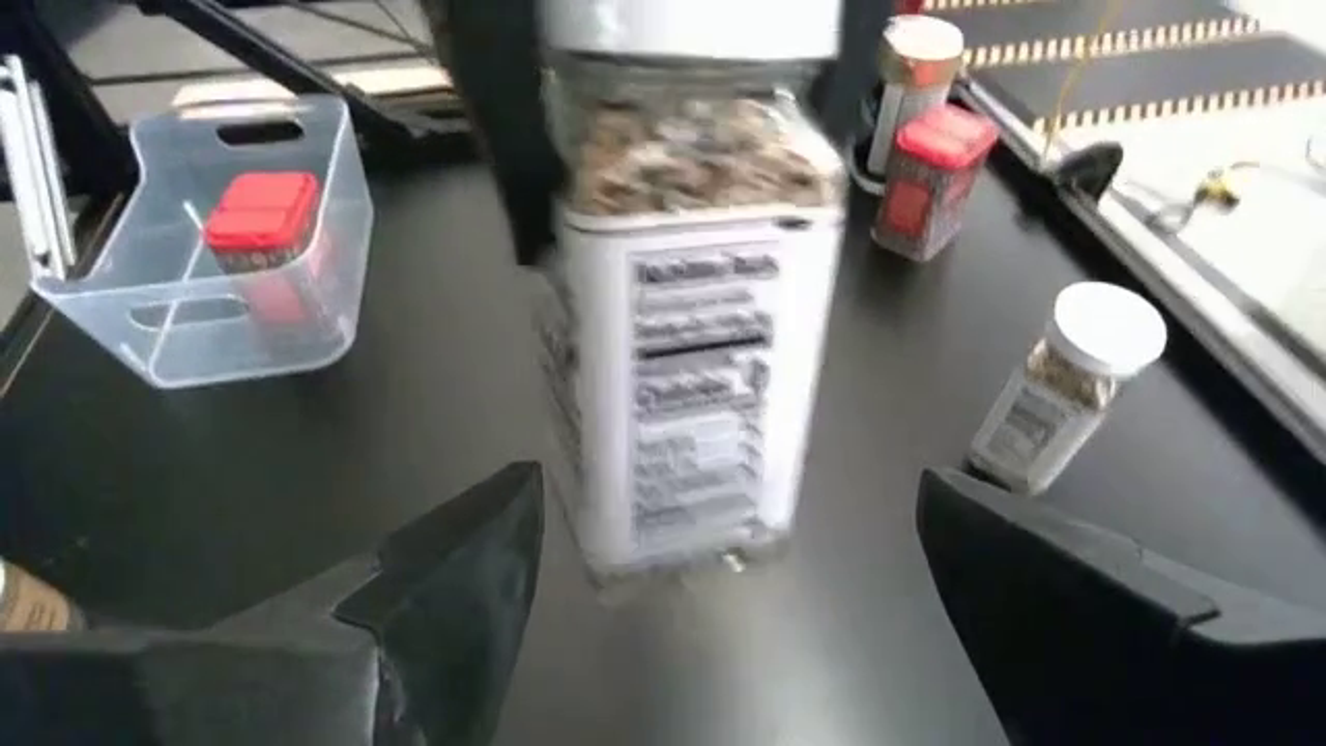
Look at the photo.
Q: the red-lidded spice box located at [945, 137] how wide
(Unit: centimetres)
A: Approximately 6 centimetres.
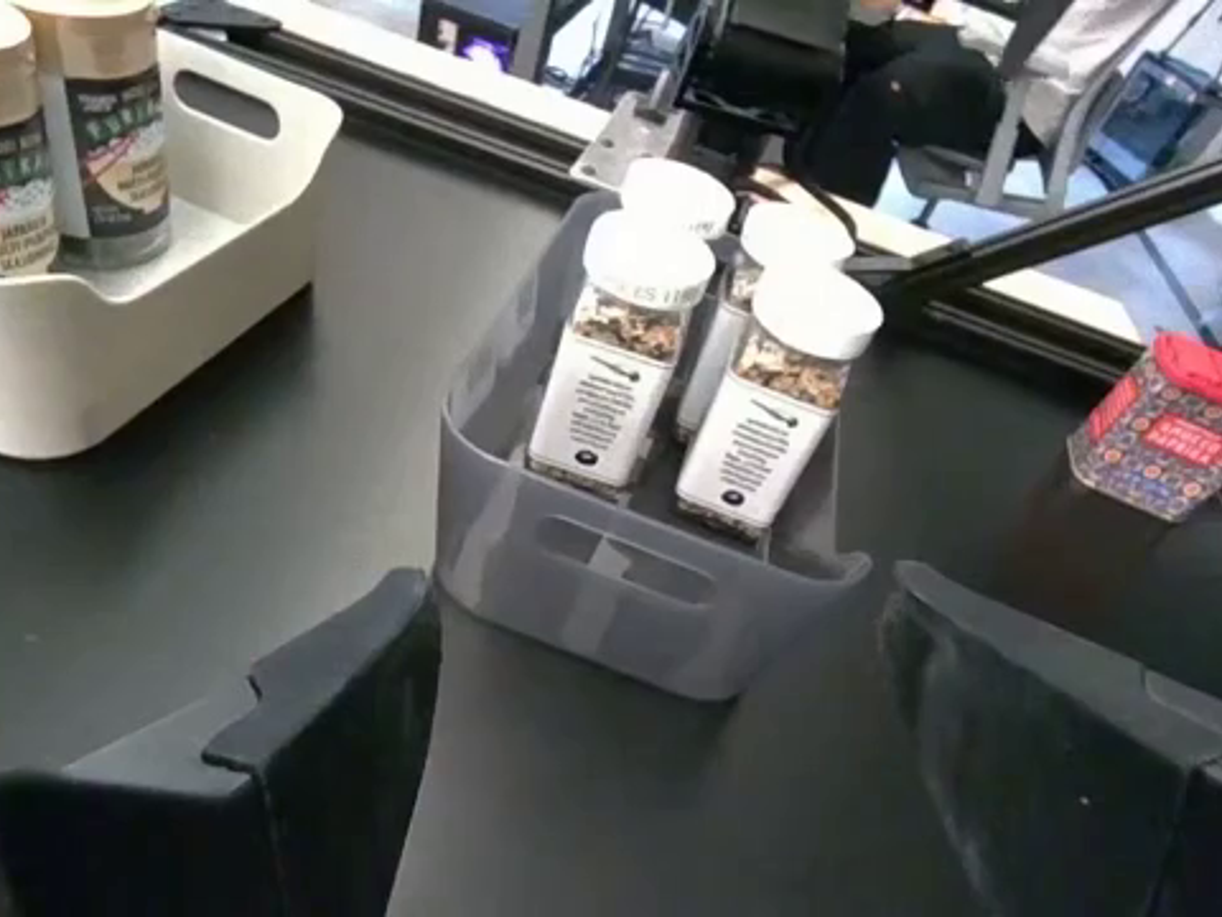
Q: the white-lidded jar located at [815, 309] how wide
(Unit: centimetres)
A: Approximately 4 centimetres.
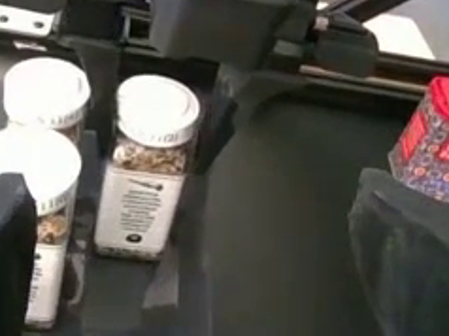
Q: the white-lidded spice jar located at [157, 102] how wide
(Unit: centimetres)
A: Approximately 4 centimetres.
